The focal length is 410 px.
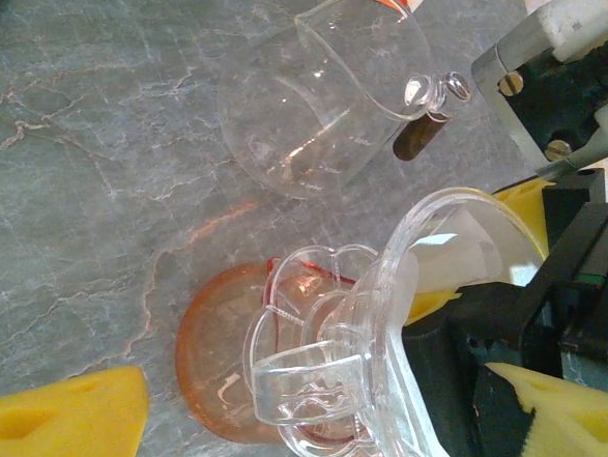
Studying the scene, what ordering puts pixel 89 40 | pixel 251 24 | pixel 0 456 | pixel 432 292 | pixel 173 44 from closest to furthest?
pixel 0 456
pixel 432 292
pixel 89 40
pixel 173 44
pixel 251 24

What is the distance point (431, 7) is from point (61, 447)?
519 mm

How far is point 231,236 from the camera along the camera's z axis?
0.861 feet

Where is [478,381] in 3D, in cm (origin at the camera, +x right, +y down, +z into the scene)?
(3.9, 3.5, 9.1)

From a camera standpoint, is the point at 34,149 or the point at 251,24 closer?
the point at 34,149

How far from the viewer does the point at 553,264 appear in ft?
0.36

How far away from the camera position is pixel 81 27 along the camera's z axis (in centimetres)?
23.3

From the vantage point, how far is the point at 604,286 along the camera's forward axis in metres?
0.10

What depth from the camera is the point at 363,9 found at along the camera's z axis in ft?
0.75

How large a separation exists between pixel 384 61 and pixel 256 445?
246 millimetres

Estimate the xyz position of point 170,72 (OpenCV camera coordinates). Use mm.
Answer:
(-85, -100, 260)

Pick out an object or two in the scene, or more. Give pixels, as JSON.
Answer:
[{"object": "orange glass", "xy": [211, 348]}, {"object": "clear plastic dripper", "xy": [320, 374]}, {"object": "clear glass jug", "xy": [320, 110]}, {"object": "paper filter", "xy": [450, 270]}]

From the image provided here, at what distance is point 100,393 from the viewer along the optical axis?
0.08m

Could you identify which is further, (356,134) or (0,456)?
(356,134)

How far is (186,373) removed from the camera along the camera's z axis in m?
0.23

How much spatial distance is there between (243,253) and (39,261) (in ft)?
0.37

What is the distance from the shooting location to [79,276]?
0.684 feet

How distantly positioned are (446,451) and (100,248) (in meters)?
0.19
